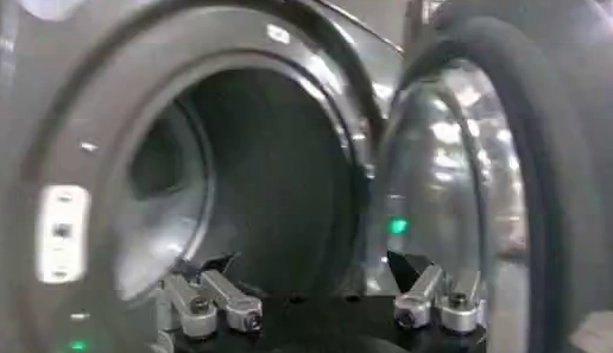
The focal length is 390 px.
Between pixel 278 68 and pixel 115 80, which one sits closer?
pixel 115 80

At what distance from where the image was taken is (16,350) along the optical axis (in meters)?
0.32

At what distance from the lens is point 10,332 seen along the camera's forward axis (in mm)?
316

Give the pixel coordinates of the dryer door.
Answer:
(538,163)

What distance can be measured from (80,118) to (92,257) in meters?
0.13

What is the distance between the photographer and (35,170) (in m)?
0.33

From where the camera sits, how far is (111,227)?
0.37 m

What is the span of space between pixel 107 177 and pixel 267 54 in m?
0.26

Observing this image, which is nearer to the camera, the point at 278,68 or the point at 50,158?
the point at 50,158

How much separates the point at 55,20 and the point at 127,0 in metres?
0.07

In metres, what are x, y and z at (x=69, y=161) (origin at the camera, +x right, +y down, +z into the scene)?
(-0.211, -0.014, 0.345)

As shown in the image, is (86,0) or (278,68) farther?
(278,68)

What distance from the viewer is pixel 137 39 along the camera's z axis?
380 millimetres

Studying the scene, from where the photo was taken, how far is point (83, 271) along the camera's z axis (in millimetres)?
354

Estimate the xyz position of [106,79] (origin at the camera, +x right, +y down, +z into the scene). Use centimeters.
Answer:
(-18.8, -9.1, 36.3)

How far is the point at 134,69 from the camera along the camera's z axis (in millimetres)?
381

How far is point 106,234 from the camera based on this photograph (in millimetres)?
370

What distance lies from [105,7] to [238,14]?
161 mm
